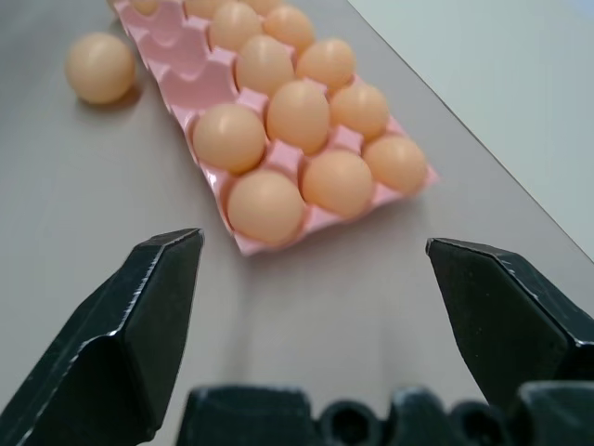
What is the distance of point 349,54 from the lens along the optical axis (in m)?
0.263

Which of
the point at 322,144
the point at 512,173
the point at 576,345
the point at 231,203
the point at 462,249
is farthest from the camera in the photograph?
the point at 512,173

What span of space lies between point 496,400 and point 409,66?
1.075 feet

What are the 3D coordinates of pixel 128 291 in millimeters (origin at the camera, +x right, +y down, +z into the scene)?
(-28, 12, 63)

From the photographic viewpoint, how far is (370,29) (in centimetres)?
36.8

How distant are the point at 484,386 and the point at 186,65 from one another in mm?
261

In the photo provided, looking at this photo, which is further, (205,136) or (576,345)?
(205,136)

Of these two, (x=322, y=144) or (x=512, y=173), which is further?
(x=512, y=173)

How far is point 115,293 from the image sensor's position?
62 millimetres

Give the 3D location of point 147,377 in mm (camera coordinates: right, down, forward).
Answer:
(-25, 27, 62)

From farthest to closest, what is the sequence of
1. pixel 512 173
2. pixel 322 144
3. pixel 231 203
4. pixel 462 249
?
pixel 512 173
pixel 322 144
pixel 231 203
pixel 462 249

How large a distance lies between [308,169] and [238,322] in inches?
3.58

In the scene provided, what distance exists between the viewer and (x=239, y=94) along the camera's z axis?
0.231 meters

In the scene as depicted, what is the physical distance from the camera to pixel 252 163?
0.202 m

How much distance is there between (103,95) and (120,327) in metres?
0.222

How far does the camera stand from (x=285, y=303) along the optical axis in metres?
0.184

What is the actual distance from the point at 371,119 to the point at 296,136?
0.053 m

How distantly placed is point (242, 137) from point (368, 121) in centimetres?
8.5

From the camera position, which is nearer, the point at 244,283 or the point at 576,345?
the point at 576,345

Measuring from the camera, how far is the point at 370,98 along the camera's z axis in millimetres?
234

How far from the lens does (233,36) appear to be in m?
0.250

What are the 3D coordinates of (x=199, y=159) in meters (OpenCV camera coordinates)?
(-0.051, -0.035, 0.199)

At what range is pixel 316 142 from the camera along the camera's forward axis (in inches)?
8.63
